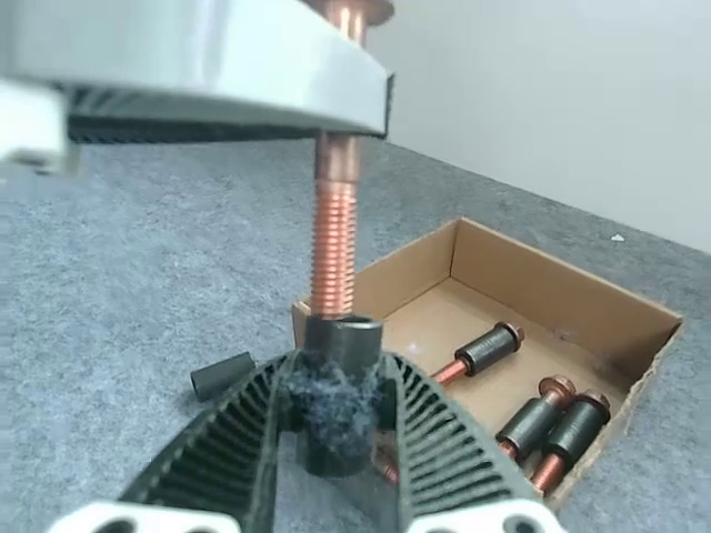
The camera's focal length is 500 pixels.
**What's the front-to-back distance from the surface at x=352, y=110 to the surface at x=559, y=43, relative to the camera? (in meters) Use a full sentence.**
The difference in camera distance, the surface at x=559, y=43 minus the surface at x=352, y=110, is 0.353 metres.

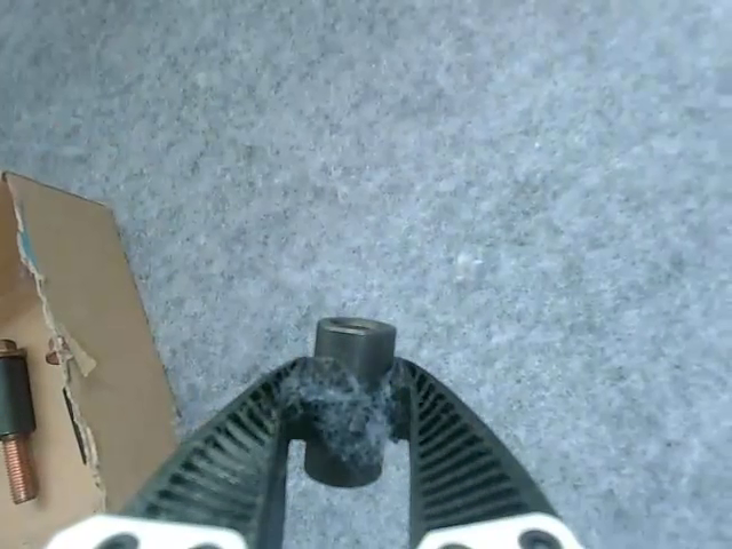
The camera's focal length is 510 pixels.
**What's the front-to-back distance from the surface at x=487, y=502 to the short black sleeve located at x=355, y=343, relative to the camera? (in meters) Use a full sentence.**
The difference in camera distance, the short black sleeve located at x=355, y=343 minus the surface at x=487, y=502, is 0.024 metres.

